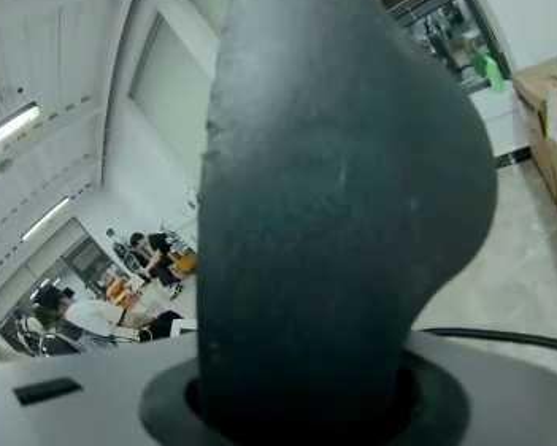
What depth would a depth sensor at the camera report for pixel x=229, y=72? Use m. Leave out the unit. 0.06
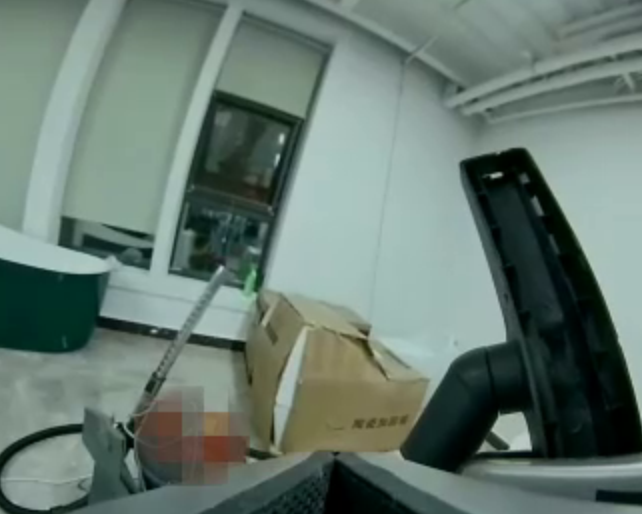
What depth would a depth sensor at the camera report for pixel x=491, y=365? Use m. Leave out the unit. 0.13
